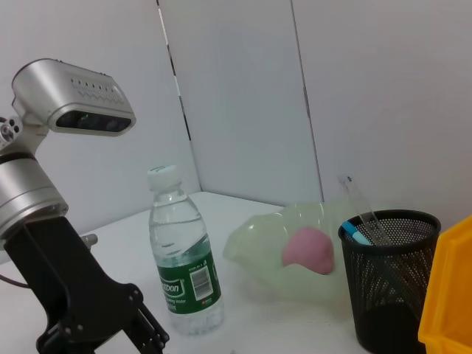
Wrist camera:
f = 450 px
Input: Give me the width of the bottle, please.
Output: Approximately 2.3 inches.
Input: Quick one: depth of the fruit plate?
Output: Approximately 23.0 inches.
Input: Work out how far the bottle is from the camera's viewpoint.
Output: Approximately 17.5 inches.
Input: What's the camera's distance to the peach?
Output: Approximately 20.8 inches.
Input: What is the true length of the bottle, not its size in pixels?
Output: Approximately 7.0 inches.
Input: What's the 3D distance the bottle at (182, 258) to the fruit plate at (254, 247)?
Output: Approximately 6.3 inches.
